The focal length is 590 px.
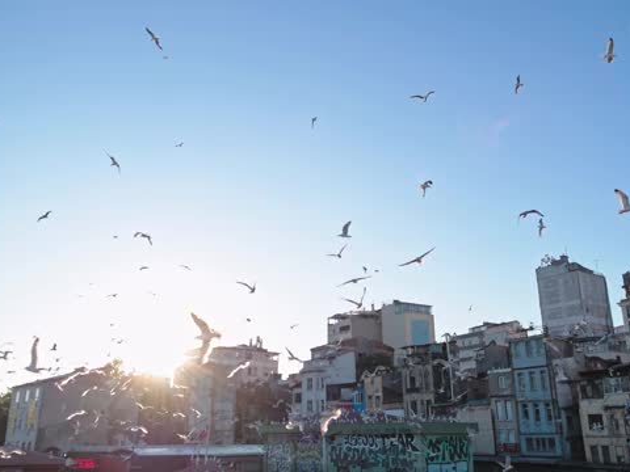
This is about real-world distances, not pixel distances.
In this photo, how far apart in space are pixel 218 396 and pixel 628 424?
46224mm

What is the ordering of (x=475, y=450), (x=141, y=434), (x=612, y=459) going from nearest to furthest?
(x=612, y=459) < (x=475, y=450) < (x=141, y=434)

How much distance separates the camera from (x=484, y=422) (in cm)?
5355

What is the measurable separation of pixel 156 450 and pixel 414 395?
86.9 ft

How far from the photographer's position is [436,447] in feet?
119

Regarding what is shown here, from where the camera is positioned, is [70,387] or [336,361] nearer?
[70,387]

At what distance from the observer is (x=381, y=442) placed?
3805 cm

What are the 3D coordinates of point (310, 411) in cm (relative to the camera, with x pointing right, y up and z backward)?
(-54, -2110, -7138)

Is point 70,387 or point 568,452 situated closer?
point 568,452

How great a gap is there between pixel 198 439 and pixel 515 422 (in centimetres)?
2956

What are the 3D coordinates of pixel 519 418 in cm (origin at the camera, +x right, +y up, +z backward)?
(1760, -1580, -5100)

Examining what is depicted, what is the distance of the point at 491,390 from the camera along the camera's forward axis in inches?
2109

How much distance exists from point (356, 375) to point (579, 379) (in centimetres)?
2871

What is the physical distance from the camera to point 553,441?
48.1 m

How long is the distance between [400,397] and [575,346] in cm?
1921

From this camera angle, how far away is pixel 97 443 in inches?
2372

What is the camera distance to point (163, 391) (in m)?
75.7

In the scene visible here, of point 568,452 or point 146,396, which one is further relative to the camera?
point 146,396

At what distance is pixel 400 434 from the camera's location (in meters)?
36.8

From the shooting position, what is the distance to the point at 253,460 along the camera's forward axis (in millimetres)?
47385

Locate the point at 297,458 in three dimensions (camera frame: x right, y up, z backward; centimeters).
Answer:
(-137, -1725, -4598)

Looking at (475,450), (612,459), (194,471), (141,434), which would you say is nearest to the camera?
(194,471)

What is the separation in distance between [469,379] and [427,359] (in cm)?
476
